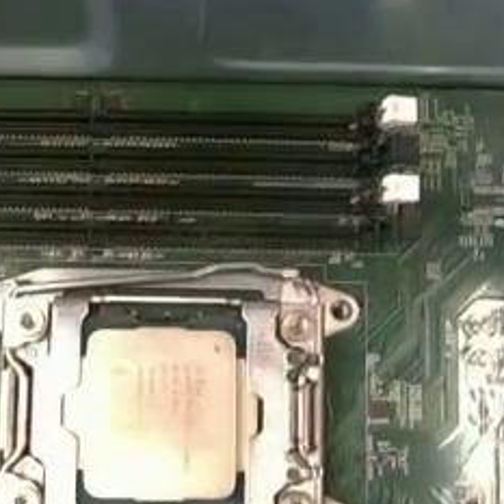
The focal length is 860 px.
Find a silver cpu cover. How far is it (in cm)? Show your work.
Location: (163, 392)
Edge pixels: (0, 416), (320, 413)
Span in pixels = sqrt((320 - 0)^2 + (416 - 413)^2) = 320 px
Real span: about 8.2 cm
Depth = focal length * real span / span in pixels = 860 * 8.2 / 320 = 22.0 cm
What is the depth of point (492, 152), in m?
0.234
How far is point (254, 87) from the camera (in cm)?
23.5
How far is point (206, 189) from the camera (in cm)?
22.9
